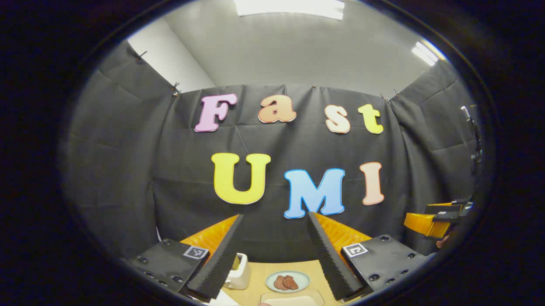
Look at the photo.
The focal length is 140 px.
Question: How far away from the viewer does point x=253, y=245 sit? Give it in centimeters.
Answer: approximately 65.9 cm

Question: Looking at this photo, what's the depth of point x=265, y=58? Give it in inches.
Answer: approximately 68.7 in

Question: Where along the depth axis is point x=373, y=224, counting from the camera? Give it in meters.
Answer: approximately 0.610 m

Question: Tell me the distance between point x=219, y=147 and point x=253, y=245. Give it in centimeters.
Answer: approximately 74.1 cm

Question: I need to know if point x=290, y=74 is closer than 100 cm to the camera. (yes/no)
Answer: no

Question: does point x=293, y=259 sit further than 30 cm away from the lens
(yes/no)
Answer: yes

